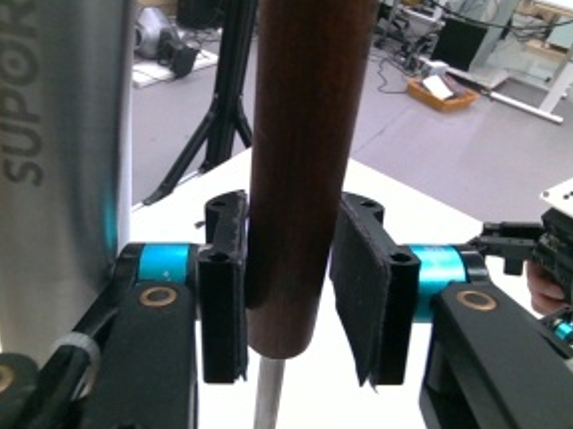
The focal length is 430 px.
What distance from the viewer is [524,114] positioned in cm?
320.8

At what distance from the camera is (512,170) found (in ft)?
8.07

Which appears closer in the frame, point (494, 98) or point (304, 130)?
point (304, 130)

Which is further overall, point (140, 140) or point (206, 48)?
point (206, 48)

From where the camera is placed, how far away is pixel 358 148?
7.468 ft

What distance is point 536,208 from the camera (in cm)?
219.8

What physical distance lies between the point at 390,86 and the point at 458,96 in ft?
1.46

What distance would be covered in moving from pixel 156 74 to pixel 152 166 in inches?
32.50

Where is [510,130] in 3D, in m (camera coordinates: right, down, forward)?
(1.438, -0.546, 2.923)

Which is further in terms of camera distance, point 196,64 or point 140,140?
point 196,64

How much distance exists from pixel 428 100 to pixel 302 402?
282.6 centimetres

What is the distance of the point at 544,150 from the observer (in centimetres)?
277.1

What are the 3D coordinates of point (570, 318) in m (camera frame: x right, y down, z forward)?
(0.281, 0.103, 0.458)

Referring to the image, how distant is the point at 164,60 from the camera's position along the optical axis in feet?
7.93

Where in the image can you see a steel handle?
(48, 138)

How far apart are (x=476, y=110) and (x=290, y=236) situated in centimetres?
333.0

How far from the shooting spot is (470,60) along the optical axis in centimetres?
346.2

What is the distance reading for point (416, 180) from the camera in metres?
2.15
